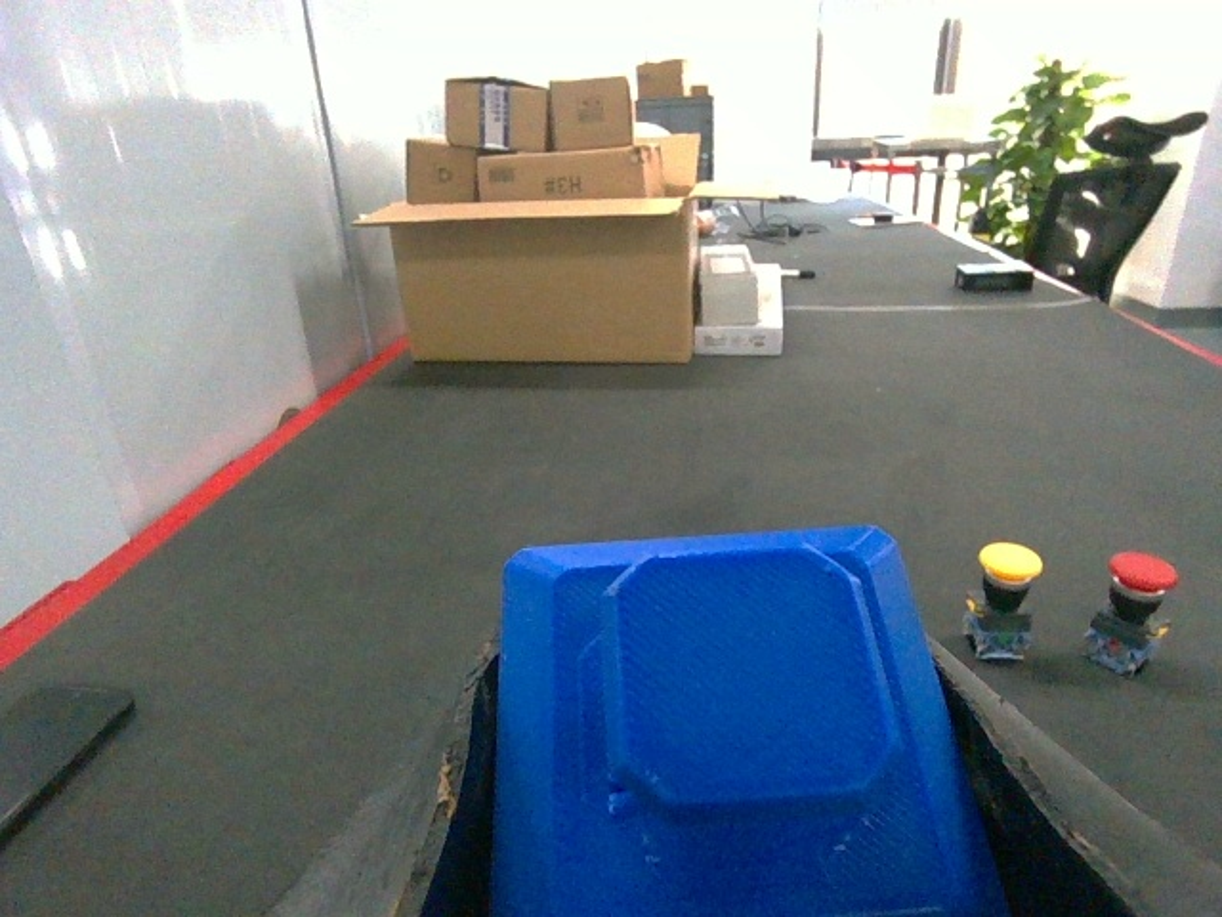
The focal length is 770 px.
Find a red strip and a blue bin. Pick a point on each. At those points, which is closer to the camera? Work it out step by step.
Red strip: pixel (62, 602), depth: about 68.0 cm
Blue bin: pixel (728, 744), depth: about 7.1 cm
Depths: 7.1 < 68.0
Closer to the camera: blue bin
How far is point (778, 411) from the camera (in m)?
1.005
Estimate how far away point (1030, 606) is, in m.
0.585
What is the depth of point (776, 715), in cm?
7.2
